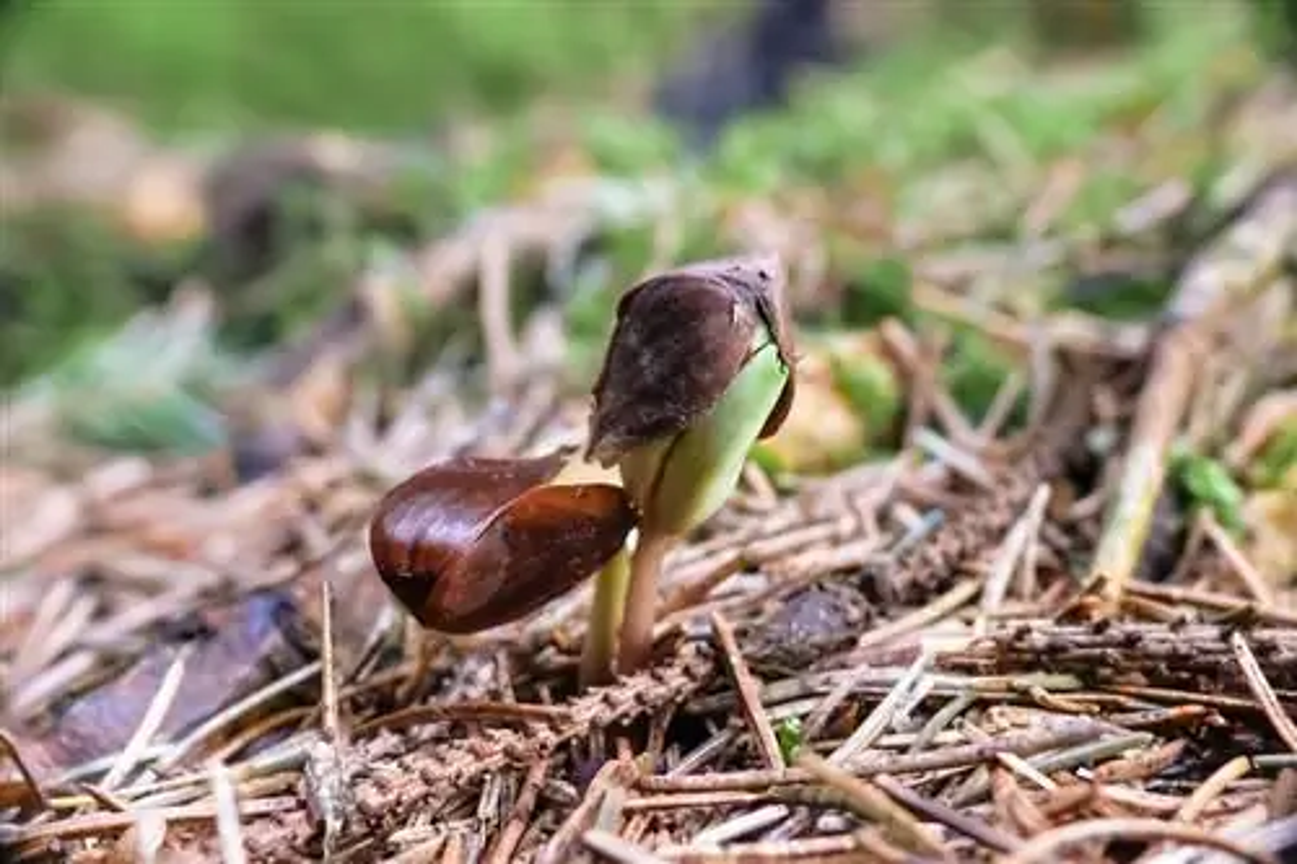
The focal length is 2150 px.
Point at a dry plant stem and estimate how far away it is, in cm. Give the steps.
Location: (1147, 460)
Edge pixels: (1106, 603), (1186, 328)
Apparent size = sqrt((1186 - 1106)**2 + (603 - 328)**2) = 286 px
True size ~ 2.1 cm
Depth = focal length * true size / apparent size = 2150 * 2.1 / 286 = 15.8 cm
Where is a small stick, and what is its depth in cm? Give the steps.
Location: (893, 761)
Edge pixels: (639, 787), (1106, 730)
Apparent size = sqrt((1106 - 639)**2 + (787 - 730)**2) = 470 px
True size ~ 2.7 cm
Depth = focal length * true size / apparent size = 2150 * 2.7 / 470 = 12.4 cm
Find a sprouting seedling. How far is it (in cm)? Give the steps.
Location: (686, 408)
Edge pixels: (618, 668), (737, 258)
Apparent size = sqrt((737 - 618)**2 + (668 - 258)**2) = 427 px
True size ~ 2.5 cm
Depth = focal length * true size / apparent size = 2150 * 2.5 / 427 = 12.6 cm
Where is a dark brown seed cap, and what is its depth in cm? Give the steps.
Location: (494, 538)
Edge pixels: (374, 559), (634, 515)
Apparent size = sqrt((634 - 374)**2 + (559 - 515)**2) = 264 px
True size ~ 1.5 cm
Depth = focal length * true size / apparent size = 2150 * 1.5 / 264 = 12.2 cm
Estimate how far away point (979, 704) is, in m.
0.131
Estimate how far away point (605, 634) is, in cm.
13.5
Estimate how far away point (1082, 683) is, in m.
0.131
